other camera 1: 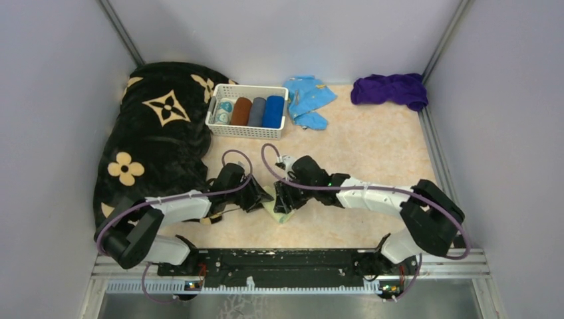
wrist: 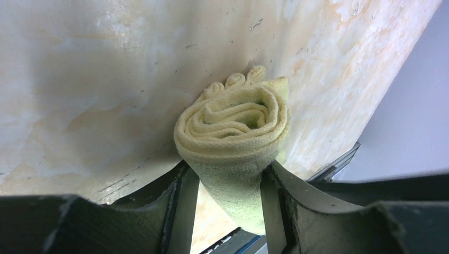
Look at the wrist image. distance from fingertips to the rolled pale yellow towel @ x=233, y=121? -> 0.036m
